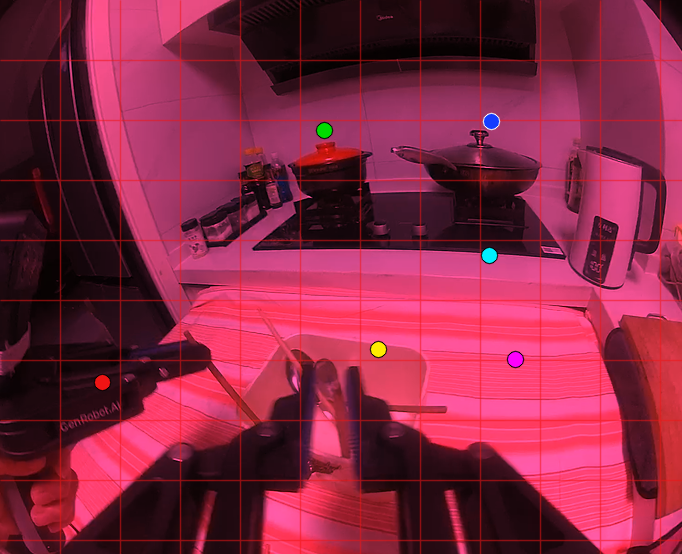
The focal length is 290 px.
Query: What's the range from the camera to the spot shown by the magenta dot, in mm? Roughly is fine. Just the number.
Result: 359
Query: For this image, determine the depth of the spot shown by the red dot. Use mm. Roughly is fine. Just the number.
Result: 96
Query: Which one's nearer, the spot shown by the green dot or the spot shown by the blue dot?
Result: spot shown by the blue dot
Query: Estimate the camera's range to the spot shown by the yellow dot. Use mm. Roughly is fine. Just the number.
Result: 284
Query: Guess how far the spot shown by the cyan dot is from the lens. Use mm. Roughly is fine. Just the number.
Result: 522
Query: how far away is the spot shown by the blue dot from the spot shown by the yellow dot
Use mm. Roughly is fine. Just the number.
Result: 899
